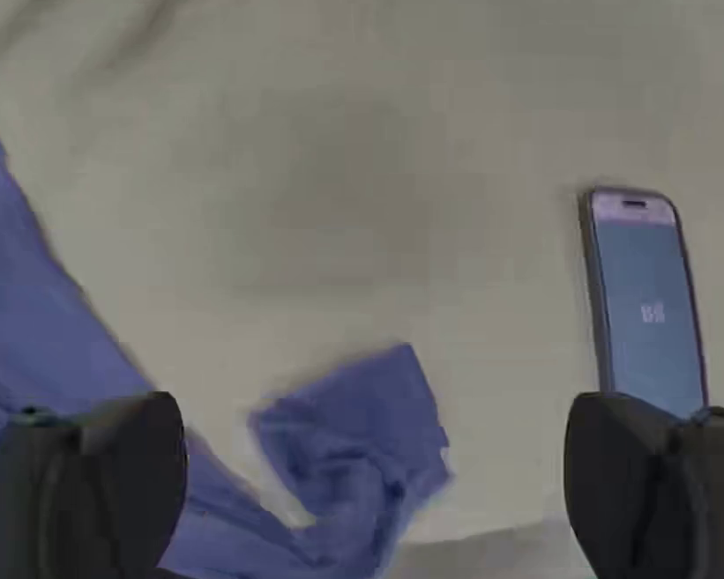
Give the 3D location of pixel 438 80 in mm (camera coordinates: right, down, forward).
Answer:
(51, -136, 305)

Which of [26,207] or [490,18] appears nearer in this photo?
[26,207]

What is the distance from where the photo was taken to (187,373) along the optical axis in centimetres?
24.4

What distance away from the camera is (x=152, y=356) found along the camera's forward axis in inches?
9.54

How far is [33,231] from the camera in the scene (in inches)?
9.29

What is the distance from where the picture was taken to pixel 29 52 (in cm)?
25.9

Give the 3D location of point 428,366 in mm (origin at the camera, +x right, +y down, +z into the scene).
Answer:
(35, 42, 269)

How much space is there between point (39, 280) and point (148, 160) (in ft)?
0.300

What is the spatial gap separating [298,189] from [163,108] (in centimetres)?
9.7

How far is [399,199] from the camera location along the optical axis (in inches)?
11.15

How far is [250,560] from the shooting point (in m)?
0.234

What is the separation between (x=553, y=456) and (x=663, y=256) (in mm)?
153

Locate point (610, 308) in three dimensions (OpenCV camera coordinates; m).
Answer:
(0.153, 0.018, 0.289)

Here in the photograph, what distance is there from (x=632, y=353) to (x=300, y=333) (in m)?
0.201

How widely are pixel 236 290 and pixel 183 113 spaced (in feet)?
0.367

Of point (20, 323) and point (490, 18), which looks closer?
point (20, 323)

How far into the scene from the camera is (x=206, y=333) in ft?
0.821

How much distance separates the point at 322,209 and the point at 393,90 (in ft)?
0.309

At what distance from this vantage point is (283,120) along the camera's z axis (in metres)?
0.282

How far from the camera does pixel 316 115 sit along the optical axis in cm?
28.6
